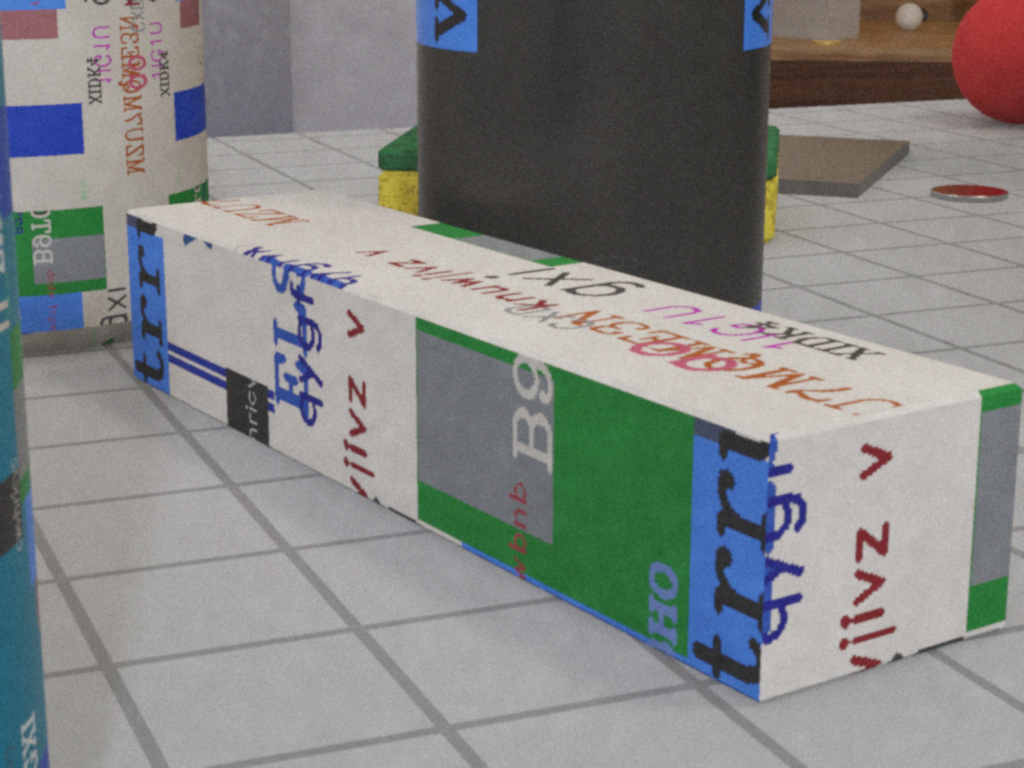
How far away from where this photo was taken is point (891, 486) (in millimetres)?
249

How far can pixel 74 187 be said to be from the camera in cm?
40.9

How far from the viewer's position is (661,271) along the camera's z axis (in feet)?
1.254

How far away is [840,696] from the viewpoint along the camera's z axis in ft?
0.810

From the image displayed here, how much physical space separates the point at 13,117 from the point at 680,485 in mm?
207

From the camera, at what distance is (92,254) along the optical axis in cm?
41.4

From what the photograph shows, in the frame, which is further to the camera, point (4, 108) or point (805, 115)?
point (805, 115)

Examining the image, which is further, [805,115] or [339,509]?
[805,115]

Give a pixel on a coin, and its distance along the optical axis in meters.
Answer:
[969,193], 0.615 meters

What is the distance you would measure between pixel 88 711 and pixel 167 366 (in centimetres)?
14.9

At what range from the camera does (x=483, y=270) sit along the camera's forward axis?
33.0 cm

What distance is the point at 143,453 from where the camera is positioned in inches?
13.70

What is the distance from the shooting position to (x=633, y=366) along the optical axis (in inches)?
10.51

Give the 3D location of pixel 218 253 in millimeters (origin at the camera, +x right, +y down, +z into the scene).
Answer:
(-54, -24, 356)

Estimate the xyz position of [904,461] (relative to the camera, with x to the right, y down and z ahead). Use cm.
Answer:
(5.1, 1.0, 24.9)

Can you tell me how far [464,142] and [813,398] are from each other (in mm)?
151

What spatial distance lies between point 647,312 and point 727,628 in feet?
0.223

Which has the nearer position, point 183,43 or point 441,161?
point 441,161
